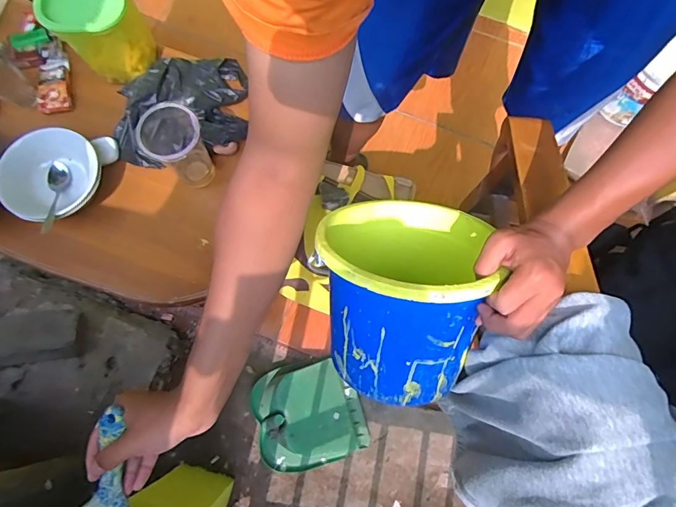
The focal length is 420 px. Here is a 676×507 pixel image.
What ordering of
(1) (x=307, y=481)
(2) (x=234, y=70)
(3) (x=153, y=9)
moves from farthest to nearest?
(3) (x=153, y=9) > (1) (x=307, y=481) > (2) (x=234, y=70)

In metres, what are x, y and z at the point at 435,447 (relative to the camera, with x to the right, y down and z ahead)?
(0.240, 0.476, 1.037)

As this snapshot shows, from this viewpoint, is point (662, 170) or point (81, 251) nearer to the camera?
point (662, 170)

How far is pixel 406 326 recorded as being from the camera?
0.44 metres

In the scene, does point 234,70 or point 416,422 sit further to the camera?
point 416,422

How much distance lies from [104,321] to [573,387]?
102.9 cm

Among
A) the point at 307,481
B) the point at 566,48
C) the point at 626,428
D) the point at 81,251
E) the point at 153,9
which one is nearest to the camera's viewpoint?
the point at 626,428

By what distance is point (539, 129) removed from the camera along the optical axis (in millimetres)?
588

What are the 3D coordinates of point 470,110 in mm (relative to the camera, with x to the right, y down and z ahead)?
(412, -444, 1307)

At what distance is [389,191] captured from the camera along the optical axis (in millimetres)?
1043

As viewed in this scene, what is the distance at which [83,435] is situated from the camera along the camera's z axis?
88.0 centimetres

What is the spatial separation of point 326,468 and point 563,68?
94.9 cm

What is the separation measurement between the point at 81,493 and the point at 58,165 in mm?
653

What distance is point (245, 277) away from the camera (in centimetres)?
44.8

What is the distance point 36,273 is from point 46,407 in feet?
1.27

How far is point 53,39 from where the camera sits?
784mm

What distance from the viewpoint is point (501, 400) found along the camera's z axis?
46.9 cm

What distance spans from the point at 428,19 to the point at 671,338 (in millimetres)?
526

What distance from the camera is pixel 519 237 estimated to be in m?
0.41

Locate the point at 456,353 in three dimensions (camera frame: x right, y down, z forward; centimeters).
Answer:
(13.3, 11.3, 47.6)

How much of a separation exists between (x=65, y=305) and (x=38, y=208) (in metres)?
0.47

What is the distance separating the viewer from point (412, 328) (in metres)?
0.44

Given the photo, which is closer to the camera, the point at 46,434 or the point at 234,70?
the point at 234,70
